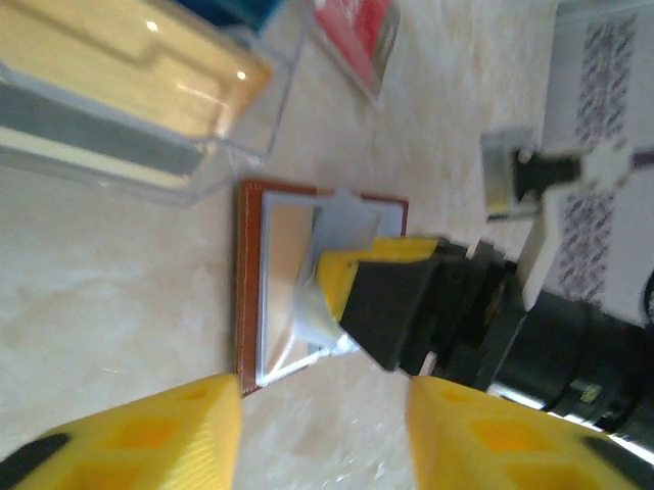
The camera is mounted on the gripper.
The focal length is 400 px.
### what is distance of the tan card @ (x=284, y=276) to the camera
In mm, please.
210 mm

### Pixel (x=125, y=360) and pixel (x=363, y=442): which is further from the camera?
Pixel (x=363, y=442)

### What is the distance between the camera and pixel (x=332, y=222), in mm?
231 mm

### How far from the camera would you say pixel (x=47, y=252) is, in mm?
130 mm

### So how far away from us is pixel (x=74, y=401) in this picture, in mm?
140 mm

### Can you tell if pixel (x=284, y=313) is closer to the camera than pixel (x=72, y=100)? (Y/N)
N

